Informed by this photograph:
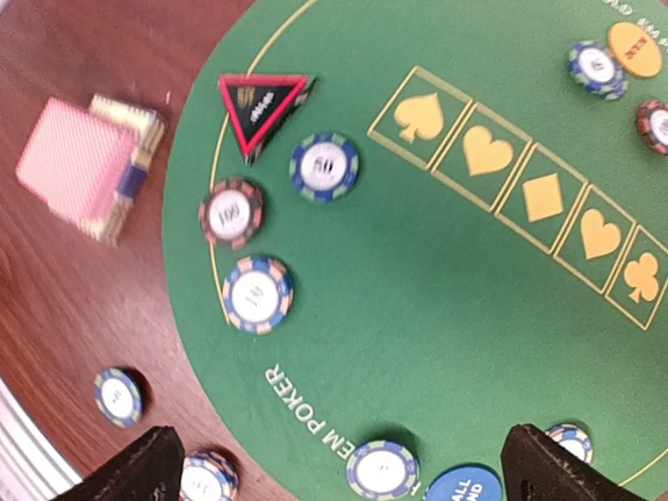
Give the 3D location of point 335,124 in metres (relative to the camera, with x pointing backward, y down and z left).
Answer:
(-0.234, -0.077, -0.001)

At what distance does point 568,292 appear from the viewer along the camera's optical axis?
208 mm

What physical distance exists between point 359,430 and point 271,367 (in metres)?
0.064

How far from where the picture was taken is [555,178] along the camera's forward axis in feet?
0.705

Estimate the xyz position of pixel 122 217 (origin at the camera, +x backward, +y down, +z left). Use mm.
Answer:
(-243, -22, 144)

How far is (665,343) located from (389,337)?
0.193 m

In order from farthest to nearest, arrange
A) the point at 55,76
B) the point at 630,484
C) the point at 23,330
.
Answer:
the point at 55,76 > the point at 23,330 > the point at 630,484

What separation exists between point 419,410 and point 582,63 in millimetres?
246

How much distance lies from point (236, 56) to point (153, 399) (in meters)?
0.242

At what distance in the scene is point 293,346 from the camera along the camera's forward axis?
225 millimetres

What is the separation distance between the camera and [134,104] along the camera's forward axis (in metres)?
0.257

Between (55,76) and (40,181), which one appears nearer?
(40,181)

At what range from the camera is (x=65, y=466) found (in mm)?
238

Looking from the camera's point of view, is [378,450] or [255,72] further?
[255,72]

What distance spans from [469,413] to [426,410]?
1.03 inches

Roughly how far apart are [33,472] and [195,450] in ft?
0.618

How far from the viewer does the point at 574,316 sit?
20.6 cm

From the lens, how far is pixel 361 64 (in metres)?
0.236

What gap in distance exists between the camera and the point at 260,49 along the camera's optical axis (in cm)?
24.6

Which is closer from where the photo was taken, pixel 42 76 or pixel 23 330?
pixel 23 330

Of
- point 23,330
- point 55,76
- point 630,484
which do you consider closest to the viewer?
point 630,484

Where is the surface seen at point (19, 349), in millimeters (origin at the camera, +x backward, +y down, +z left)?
(-253, 84, 267)

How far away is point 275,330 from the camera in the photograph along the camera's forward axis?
22.7 cm
